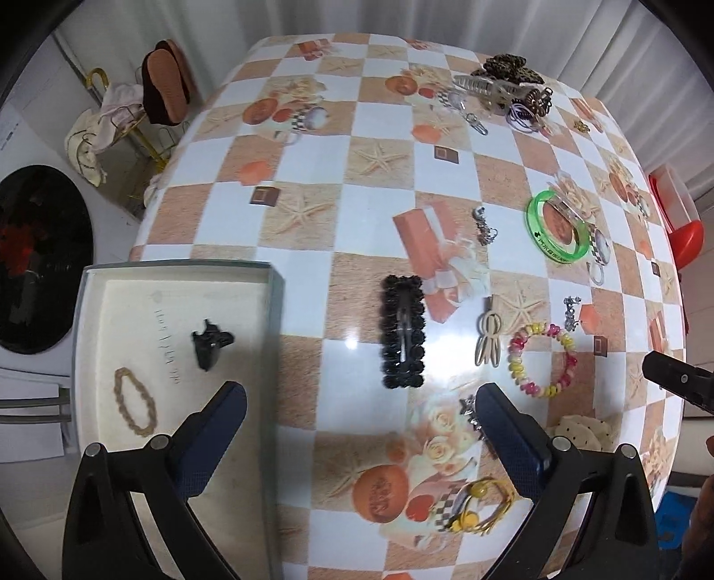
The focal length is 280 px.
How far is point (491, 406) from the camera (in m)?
0.089
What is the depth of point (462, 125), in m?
0.246
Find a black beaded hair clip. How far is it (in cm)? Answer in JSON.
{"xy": [402, 308], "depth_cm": 19.3}
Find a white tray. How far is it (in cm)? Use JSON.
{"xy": [137, 316], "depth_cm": 18.4}
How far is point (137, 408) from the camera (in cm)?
16.5
